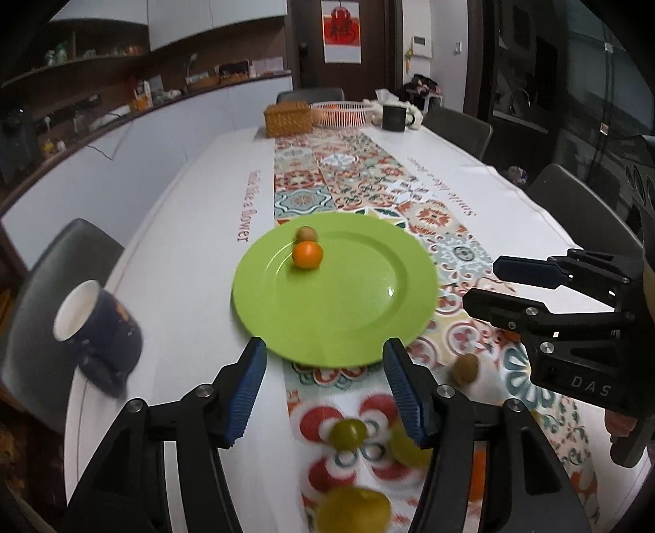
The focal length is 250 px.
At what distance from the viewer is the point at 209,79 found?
128.0cm

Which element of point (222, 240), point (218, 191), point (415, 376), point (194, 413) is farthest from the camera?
point (218, 191)

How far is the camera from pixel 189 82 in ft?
4.215

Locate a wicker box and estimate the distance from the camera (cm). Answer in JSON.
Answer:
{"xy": [287, 119], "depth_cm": 70.5}

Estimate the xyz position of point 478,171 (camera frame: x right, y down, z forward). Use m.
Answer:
(0.400, -0.277, 0.523)

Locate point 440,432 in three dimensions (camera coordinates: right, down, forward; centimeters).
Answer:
(3.5, 4.7, 6.0)

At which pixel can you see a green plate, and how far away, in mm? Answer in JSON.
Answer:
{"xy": [348, 312], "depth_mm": 246}

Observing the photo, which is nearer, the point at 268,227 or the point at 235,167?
the point at 268,227

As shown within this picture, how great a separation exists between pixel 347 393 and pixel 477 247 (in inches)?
10.77

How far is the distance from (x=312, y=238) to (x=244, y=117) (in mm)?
1748

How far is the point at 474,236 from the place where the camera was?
332 millimetres

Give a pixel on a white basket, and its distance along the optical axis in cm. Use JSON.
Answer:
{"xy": [342, 113], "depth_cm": 73.2}

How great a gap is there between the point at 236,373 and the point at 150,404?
0.608 feet

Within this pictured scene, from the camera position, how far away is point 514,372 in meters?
0.185

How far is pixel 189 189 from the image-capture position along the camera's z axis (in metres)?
0.502

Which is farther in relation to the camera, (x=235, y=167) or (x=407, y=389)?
(x=235, y=167)

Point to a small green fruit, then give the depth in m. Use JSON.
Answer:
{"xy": [348, 433], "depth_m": 0.150}

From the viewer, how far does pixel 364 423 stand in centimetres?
17.5

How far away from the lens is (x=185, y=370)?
20.9 centimetres

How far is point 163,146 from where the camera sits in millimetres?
1196

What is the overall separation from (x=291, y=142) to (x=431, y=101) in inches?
66.55

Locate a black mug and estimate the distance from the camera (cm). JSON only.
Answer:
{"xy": [395, 118], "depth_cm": 72.2}

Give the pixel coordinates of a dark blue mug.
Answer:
(98,328)
